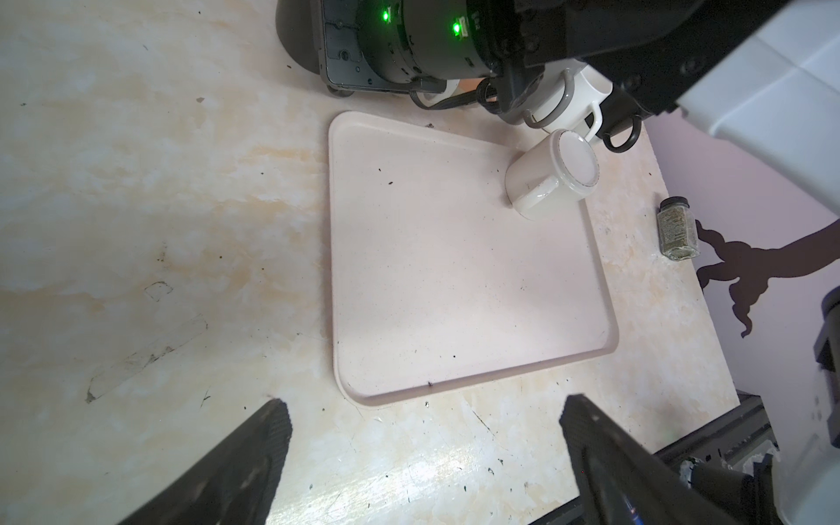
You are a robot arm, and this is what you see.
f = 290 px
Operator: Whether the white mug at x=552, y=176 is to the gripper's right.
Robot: yes
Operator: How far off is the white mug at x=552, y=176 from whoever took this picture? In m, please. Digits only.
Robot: 0.331
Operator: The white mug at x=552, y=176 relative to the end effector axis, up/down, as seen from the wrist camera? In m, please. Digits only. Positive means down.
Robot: -0.009
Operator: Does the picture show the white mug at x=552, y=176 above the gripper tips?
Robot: yes
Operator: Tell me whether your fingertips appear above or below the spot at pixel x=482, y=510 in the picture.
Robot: above
